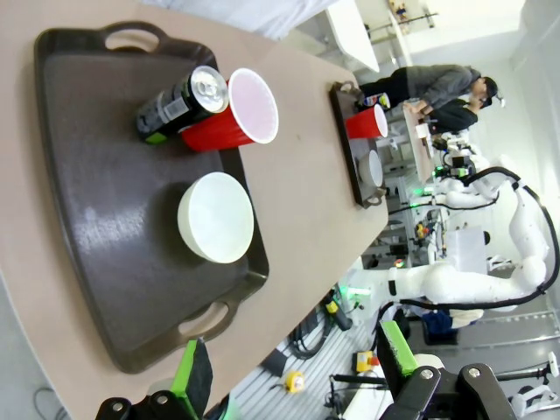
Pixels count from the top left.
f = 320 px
The spot at pixel (521, 20) sits 256.8 centimeters from the camera.
The bowl at (217, 217) is at a depth of 38.3 centimeters.
Between the spot at pixel (79, 164) and the bowl at (217, 217), the distance is 17.6 centimeters.
